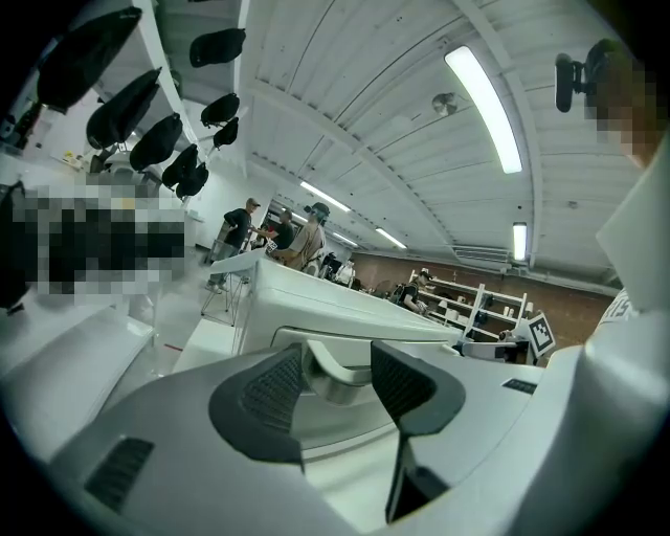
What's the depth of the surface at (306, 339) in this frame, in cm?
It's 10.8cm away.

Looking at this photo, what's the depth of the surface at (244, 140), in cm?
218.3cm from the camera.

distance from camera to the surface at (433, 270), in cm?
It's roughly 401.7cm from the lens.

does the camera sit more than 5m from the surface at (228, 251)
no

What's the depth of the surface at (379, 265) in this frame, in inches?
Approximately 208.7in.

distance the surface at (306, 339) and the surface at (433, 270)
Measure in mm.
Around 4791mm, point to point.

